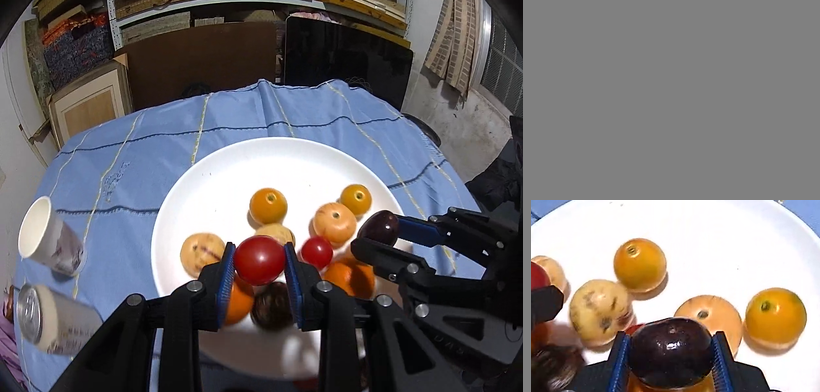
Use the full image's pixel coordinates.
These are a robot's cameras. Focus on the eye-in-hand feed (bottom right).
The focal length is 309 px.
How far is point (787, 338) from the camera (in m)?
0.16
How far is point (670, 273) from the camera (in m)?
0.23
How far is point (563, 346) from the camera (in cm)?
17.4
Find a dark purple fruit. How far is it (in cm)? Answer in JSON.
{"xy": [671, 358], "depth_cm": 10.0}
